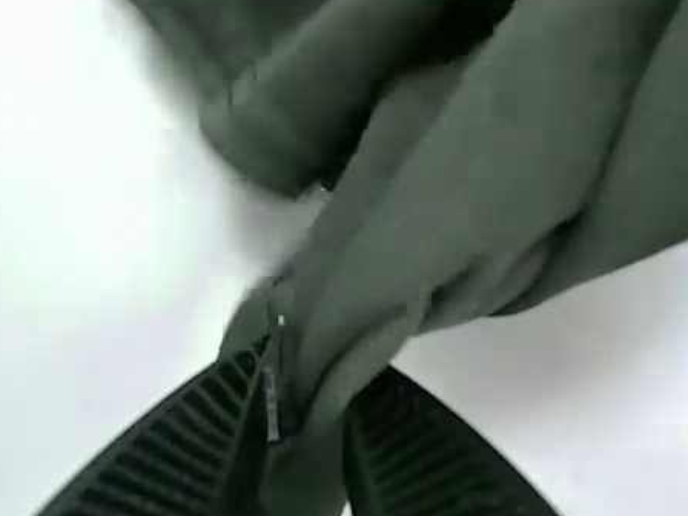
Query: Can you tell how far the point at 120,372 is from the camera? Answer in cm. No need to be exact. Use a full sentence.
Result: The estimated depth of the point at 120,372 from the camera is 23 centimetres.
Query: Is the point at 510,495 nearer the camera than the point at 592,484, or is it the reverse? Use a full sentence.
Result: The point at 510,495 and the point at 592,484 differ in depth, and the closer of them is the point at 510,495.
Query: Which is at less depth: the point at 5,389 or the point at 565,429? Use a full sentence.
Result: In the depth comparison of the point at 5,389 and the point at 565,429, the closer one is the point at 565,429.
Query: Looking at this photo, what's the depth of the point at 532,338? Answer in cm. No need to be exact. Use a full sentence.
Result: Seen from the camera, the point at 532,338 lies at a depth of 21 centimetres.
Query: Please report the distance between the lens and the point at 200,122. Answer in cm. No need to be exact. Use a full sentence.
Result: The distance from the camera to the point at 200,122 is 20 centimetres.
